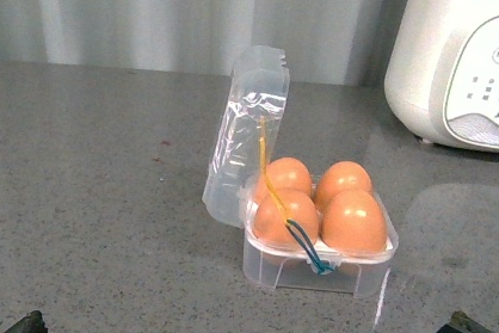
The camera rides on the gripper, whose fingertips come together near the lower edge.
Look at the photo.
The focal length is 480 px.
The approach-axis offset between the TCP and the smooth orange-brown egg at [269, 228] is 18.3cm.
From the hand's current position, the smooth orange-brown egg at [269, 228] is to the right.
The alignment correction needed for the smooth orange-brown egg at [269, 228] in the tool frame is 3.6cm right and 8.0cm down.
